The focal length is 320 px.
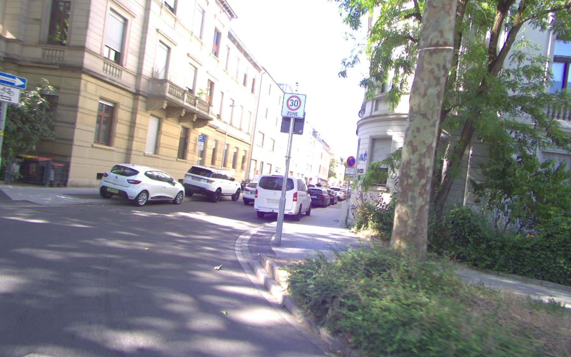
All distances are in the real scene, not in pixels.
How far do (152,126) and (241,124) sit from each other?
14019 millimetres

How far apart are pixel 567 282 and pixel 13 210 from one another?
42.8 ft

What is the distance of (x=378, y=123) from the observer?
12172 millimetres

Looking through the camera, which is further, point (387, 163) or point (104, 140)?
point (104, 140)

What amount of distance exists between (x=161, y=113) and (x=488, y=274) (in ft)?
55.6

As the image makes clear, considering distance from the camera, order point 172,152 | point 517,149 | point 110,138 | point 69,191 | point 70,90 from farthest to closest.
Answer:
point 172,152, point 110,138, point 70,90, point 69,191, point 517,149

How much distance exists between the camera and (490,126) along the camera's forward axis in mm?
7137

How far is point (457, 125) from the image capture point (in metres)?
7.89

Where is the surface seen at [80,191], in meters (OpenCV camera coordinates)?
(-8.42, 0.52, 13.23)

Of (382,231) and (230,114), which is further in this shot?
(230,114)

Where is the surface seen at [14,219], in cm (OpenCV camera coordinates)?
(-601, 88, 715)

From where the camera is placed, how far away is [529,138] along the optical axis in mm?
10379

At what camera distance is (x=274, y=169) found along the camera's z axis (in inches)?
1707

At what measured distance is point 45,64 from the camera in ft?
44.6

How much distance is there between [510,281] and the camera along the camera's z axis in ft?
21.7

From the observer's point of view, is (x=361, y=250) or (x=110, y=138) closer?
(x=361, y=250)

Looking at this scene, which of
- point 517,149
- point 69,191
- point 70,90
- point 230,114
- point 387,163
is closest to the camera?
point 517,149

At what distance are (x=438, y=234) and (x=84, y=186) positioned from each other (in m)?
14.1

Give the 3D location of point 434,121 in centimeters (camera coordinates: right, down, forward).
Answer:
(180, -66, 379)

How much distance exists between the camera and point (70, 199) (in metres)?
11.2

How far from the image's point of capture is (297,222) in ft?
43.2

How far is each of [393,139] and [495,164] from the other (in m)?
3.65

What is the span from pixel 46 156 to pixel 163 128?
602 cm
